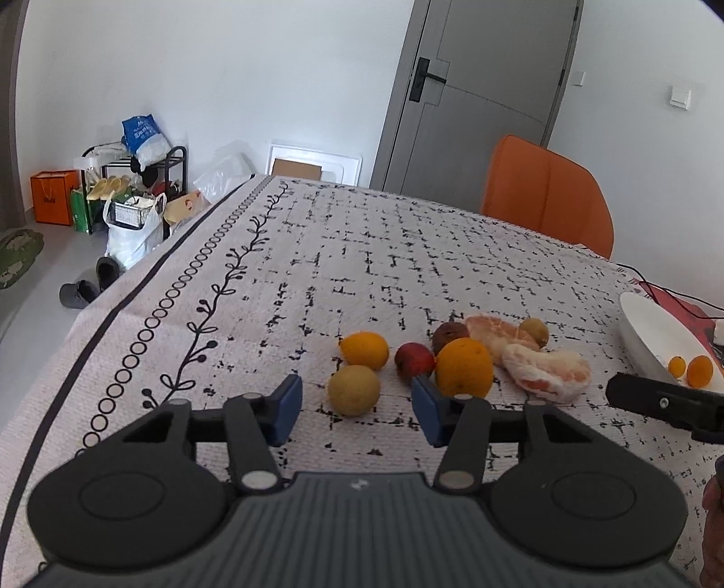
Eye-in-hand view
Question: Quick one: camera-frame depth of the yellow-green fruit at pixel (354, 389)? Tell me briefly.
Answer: It's 159 mm away.

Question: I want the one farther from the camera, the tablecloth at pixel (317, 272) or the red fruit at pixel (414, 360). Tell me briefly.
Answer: That would be the tablecloth.

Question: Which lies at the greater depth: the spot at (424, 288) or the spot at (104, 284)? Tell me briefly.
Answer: The more distant is the spot at (104, 284).

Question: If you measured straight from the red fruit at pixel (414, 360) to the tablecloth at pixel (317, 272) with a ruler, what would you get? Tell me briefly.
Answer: It comes to 119 mm.

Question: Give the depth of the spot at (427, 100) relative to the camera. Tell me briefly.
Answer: About 1399 mm.

